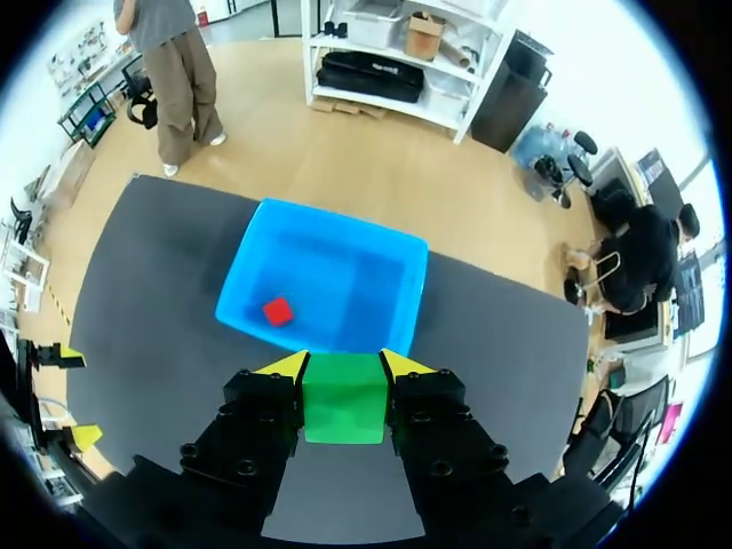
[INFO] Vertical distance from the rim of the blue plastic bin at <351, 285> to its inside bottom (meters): 0.07
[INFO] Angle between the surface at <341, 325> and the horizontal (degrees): 1
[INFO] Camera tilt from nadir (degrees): 18
